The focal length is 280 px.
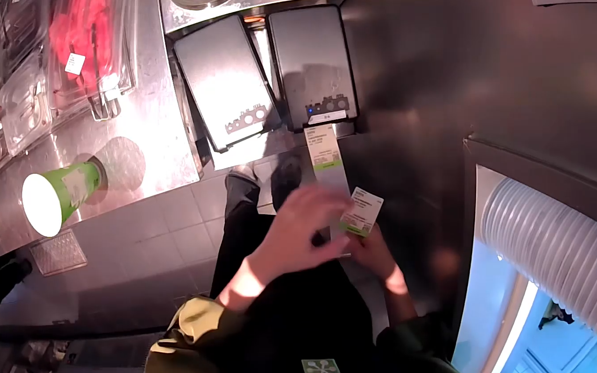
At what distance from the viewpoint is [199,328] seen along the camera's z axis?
0.298m

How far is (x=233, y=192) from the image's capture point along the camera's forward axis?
0.975 m

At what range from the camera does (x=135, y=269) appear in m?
1.260

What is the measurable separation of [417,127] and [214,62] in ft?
1.209

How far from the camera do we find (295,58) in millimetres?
363

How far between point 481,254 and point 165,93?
47.2 centimetres

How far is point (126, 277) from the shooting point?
1251 millimetres

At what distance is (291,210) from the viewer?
331mm

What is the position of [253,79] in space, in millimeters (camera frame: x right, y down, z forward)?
(-65, -151, 362)

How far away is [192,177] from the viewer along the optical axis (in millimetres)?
412

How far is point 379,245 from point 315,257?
0.373 feet

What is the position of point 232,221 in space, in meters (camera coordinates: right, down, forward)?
(-0.196, 0.102, 0.791)

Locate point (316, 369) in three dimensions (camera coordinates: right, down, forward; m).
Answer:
(0.014, 0.172, 0.217)

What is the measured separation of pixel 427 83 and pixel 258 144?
1.187 ft

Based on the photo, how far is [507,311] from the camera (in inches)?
11.16

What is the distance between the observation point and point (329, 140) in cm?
42.7
